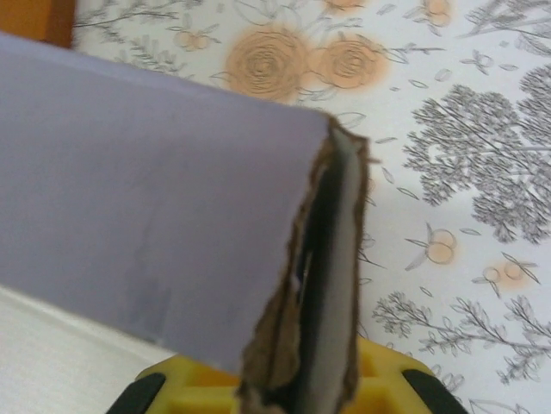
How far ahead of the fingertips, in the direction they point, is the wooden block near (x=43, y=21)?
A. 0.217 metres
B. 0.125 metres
B. 0.125 metres
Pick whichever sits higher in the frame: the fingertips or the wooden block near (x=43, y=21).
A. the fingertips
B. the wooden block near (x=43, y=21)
B. the wooden block near (x=43, y=21)
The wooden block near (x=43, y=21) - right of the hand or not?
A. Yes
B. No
B. No
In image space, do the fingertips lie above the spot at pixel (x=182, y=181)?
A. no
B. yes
A. no
